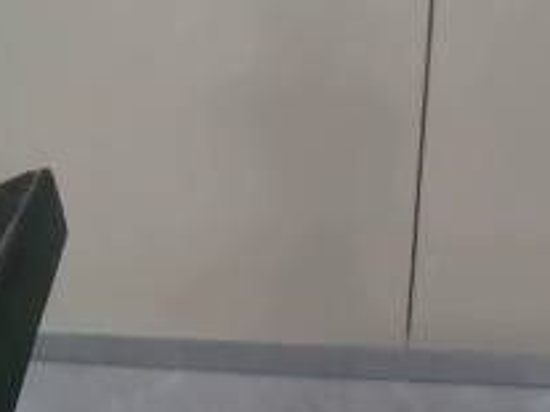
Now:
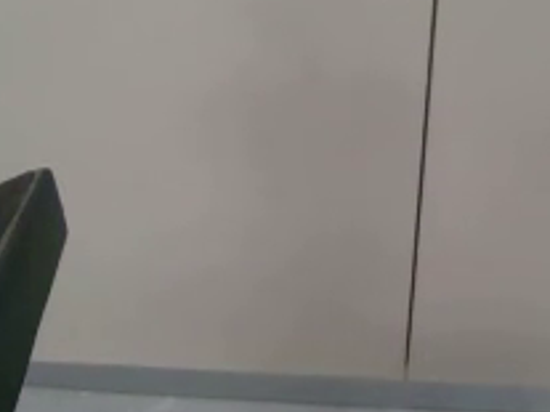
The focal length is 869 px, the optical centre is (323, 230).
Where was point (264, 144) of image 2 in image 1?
[272, 118]
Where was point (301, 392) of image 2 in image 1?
[307, 365]
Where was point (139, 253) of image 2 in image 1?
[152, 225]
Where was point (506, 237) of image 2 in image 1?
[502, 208]
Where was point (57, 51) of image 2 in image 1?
[76, 28]
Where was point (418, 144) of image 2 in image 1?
[418, 117]
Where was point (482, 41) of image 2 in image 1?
[478, 16]
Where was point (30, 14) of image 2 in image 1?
out of view
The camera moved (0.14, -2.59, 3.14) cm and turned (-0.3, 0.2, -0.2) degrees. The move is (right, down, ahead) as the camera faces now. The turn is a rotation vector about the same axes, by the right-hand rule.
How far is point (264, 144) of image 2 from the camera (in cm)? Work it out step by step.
Match in image 1: (272, 118)
Lens distortion: small
With the camera's turn undone = (272, 118) rotated by (0.3, -0.2, 0.2) degrees = (269, 113)
Parallax in y = 113 − 144 = -31 px
Pixels from centre = 113 − 230 = -117 px
Depth = (focal length × move down − pixels from centre × move ahead) / parallax = (869 × (-2.59) − (-117) × 3.14) / (-31) = (-2250.71 − (-367.38)) / (-31) = -1883.33 / (-31) = 60.8 cm
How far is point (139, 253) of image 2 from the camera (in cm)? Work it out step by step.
Match in image 1: (152, 225)
Lens distortion: small
With the camera's turn undone = (152, 225) rotated by (0.3, -0.2, 0.2) degrees = (149, 220)
Parallax in y = 220 − 253 = -33 px
Pixels from centre = 220 − 230 = -10 px
Depth = (focal length × move down − pixels from centre × move ahead) / parallax = (869 × (-2.59) − (-10) × 3.14) / (-33) = (-2250.71 − (-31.4)) / (-33) = -2219.31 / (-33) = 67.3 cm
